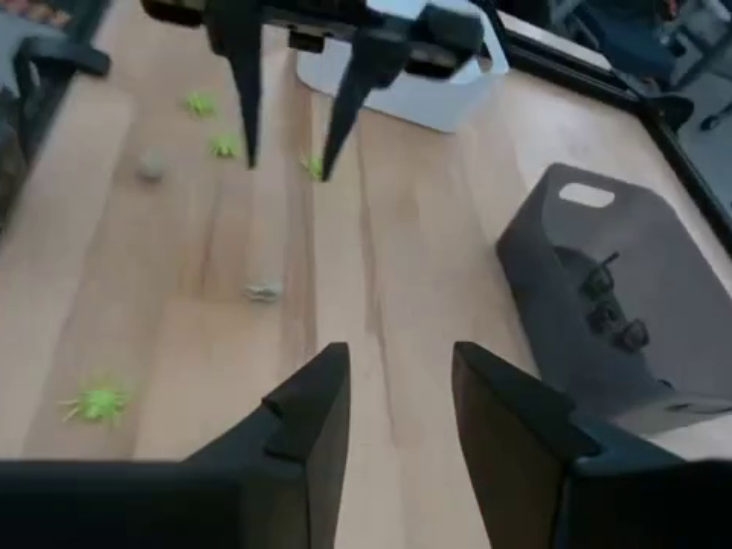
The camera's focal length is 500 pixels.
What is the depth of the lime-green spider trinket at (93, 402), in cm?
23.2
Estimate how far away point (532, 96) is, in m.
0.66
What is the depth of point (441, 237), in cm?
41.9
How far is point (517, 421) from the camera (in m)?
0.07
